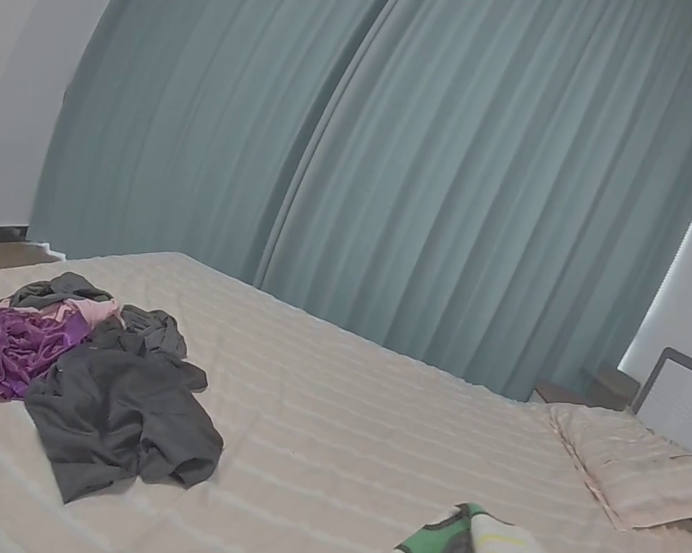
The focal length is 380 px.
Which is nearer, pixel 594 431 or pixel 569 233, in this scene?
pixel 594 431

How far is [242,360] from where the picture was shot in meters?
0.904

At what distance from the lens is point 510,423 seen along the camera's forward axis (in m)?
1.045

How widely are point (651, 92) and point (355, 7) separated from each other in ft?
4.645

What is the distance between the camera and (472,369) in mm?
1623

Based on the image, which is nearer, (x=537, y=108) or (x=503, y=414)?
(x=503, y=414)

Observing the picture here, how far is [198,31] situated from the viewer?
5.953ft

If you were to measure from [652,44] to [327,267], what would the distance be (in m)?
1.873

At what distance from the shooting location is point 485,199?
155.3 cm

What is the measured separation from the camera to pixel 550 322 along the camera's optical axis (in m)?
1.543

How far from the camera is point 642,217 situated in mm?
1390

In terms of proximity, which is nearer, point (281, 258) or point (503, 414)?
point (503, 414)

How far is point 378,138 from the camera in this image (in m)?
1.638

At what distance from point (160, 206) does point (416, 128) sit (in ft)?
4.153

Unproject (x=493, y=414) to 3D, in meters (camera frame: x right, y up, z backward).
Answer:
(0.445, -0.433, -1.080)

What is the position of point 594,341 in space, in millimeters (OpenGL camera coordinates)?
(1147, -286, -1516)

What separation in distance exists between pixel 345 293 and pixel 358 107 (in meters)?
0.804

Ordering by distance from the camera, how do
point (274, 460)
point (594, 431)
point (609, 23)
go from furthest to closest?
point (609, 23) → point (594, 431) → point (274, 460)

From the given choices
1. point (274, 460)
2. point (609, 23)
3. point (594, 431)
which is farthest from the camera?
point (609, 23)

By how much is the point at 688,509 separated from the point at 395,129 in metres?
1.719

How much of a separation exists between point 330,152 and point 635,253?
1449mm

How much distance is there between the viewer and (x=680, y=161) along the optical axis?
1316mm

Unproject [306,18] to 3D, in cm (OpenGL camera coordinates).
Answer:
(-25.2, 117.8, -168.1)
